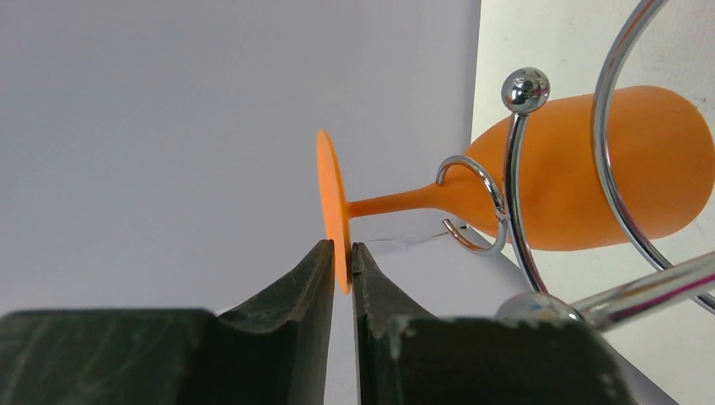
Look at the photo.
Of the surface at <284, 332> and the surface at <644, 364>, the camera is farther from the surface at <644, 364>.
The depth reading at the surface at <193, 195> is 0.469 m.
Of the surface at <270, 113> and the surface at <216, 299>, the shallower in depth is the surface at <270, 113>.
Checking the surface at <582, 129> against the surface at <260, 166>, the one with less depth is the surface at <582, 129>.
